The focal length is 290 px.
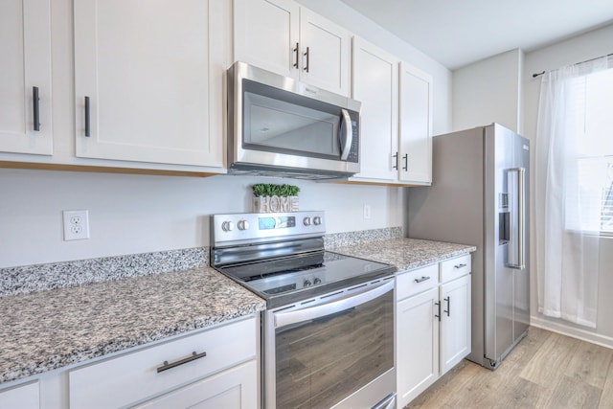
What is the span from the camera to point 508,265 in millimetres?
2178

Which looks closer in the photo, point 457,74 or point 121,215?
point 121,215

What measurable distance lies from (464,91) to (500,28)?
787 mm

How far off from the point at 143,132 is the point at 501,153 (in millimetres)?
2278

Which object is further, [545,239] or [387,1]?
[545,239]

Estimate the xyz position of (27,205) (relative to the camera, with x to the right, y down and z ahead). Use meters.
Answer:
(-1.07, 0.00, 1.09)

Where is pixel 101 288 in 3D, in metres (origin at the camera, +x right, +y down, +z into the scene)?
(-0.81, 0.33, 1.13)

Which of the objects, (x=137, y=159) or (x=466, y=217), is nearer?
(x=137, y=159)

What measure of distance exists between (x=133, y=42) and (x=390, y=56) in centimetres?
158

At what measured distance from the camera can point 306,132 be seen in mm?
1449

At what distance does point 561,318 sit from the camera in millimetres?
2553

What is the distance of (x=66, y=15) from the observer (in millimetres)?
923

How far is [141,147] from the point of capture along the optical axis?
3.45ft

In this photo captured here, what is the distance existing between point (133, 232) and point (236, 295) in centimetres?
62

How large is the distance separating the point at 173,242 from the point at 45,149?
2.13ft

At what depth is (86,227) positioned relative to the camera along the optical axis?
120cm

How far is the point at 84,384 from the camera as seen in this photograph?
72cm

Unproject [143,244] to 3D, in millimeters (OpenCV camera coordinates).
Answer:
(-758, 187, 1323)

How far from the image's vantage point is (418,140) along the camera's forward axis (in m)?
2.21

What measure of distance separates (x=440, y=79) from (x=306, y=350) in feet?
9.98

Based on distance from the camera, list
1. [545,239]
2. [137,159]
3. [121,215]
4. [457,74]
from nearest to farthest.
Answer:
[137,159] → [121,215] → [545,239] → [457,74]

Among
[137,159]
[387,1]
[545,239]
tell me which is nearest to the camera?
[137,159]

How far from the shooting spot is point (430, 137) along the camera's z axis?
7.63 feet
